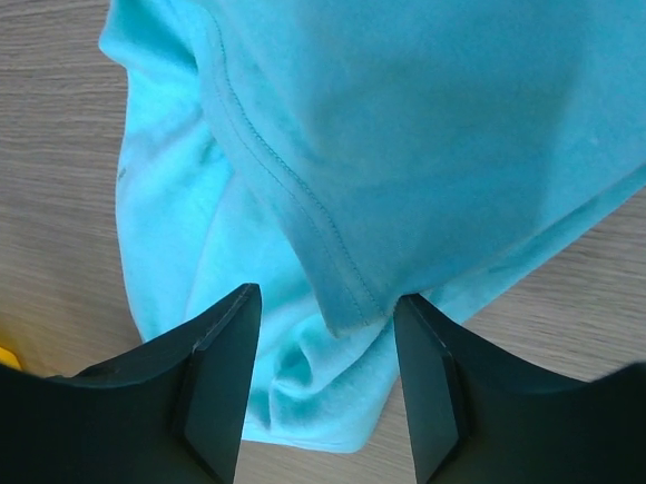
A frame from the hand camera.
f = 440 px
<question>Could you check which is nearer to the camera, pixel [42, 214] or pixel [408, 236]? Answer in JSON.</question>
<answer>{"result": "pixel [408, 236]"}</answer>
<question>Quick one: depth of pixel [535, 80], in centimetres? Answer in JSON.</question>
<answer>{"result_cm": 10.1}</answer>
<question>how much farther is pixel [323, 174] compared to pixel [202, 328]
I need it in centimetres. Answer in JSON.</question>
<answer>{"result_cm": 3.4}</answer>
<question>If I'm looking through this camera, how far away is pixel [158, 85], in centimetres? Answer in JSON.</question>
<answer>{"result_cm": 17.1}</answer>
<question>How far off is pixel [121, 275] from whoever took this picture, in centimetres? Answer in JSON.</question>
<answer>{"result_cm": 26.0}</answer>
